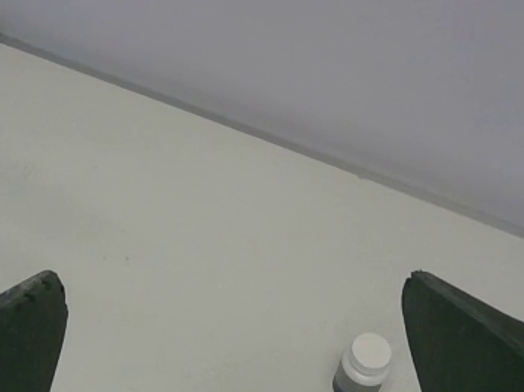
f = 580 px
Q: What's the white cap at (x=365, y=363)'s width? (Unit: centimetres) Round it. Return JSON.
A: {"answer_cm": 4}
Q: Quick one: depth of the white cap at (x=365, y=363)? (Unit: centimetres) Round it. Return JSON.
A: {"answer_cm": 55}
